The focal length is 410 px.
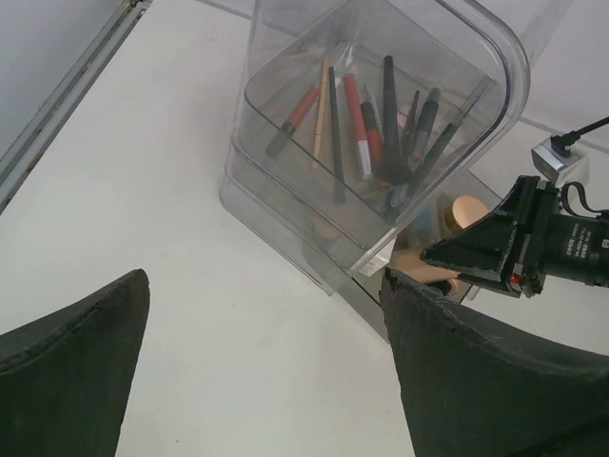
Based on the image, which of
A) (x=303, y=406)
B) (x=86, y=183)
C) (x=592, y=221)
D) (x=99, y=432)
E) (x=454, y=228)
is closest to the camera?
(x=99, y=432)

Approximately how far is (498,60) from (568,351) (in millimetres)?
164

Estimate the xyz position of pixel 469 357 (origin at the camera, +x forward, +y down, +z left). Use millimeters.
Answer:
(87, 26, -34)

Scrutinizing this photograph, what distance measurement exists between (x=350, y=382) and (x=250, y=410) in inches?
4.20

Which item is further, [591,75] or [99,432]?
[591,75]

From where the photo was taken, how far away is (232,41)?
0.60 metres

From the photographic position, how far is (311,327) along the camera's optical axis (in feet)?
1.43

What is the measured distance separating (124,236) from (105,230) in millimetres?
21

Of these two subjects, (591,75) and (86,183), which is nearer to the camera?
(86,183)

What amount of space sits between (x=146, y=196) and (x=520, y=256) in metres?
0.38

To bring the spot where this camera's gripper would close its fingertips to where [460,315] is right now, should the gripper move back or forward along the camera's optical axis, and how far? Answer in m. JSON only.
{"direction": "back", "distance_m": 0.047}

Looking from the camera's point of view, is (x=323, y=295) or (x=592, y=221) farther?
(x=323, y=295)

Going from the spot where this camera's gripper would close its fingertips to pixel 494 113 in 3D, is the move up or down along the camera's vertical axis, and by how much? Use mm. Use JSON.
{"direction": "up", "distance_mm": 77}

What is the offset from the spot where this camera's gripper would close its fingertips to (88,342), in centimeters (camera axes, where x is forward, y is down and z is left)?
(-5.5, 0.9, 3.7)

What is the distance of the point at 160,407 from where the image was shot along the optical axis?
361 mm

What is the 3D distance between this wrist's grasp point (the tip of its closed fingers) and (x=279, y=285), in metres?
0.30

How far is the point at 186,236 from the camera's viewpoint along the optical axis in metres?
0.44

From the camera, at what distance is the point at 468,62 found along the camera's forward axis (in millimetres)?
213

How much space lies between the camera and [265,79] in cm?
32.2

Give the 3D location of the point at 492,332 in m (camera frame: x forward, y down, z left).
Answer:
(0.091, 0.022, -0.040)

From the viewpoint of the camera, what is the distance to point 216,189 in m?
0.48

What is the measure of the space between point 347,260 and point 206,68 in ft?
1.16

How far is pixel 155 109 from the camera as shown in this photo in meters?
0.51

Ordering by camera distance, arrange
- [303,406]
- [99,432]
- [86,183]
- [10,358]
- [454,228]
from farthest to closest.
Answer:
[454,228]
[86,183]
[303,406]
[99,432]
[10,358]

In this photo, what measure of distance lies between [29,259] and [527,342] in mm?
437

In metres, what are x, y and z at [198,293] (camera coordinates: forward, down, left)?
(0.418, 0.068, 0.111)

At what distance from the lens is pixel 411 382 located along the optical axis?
12.1cm
